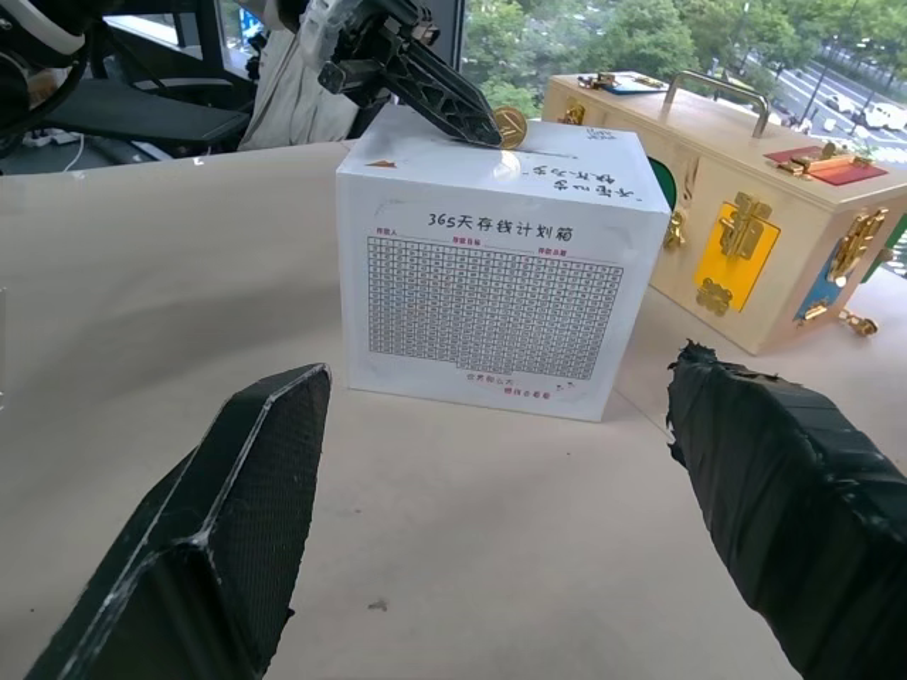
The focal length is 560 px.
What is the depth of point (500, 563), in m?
0.270
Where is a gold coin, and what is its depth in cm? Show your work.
Pixel: (512, 121)
Opposite edges: (506, 106), (517, 145)
Size in the image = sqrt((517 - 506)**2 + (145 - 106)**2) = 41 px
Actual size ~ 2.4 cm
Distance from the camera = focal length * actual size / size in the image = 560 * 2.4 / 41 = 32.8 cm
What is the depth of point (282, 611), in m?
0.078
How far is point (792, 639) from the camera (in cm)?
6.9
